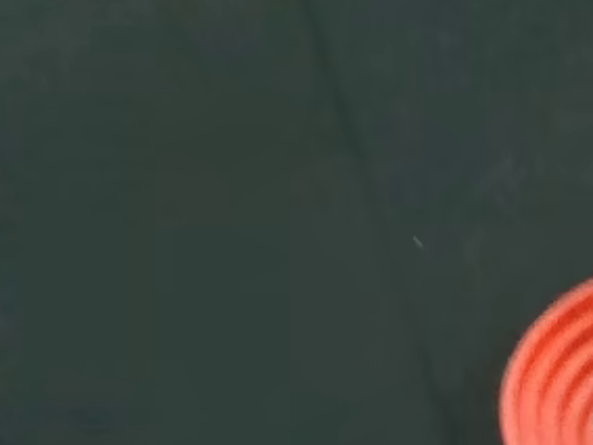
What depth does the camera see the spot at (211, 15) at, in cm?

approx. 52.4 cm

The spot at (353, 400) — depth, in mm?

approx. 378 mm

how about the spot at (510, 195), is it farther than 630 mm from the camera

no

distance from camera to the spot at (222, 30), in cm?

approx. 51.5 cm

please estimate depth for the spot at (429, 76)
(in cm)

approx. 47.5 cm

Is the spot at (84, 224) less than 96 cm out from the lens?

yes

